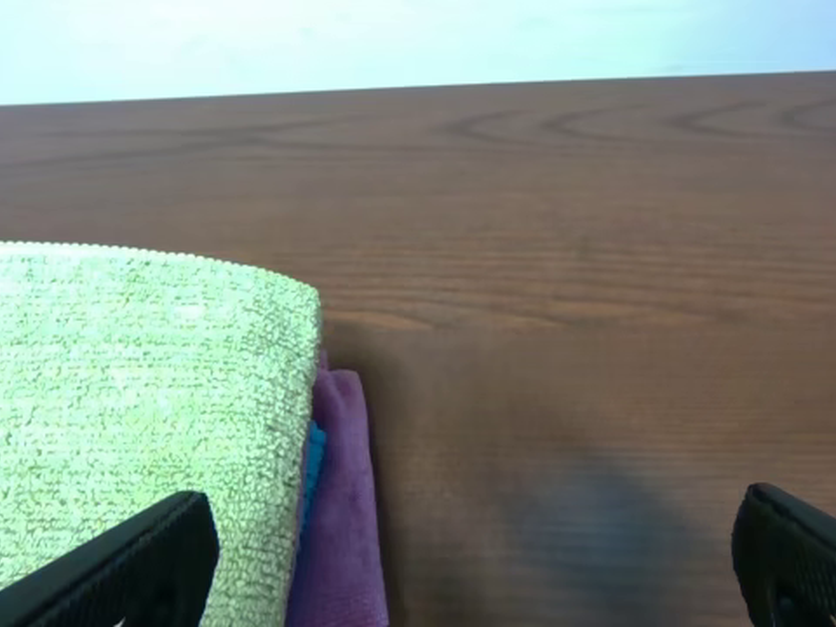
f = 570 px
### The cloth at pixel column 79, row 418 closer than 6 cm to the fingertips?
no

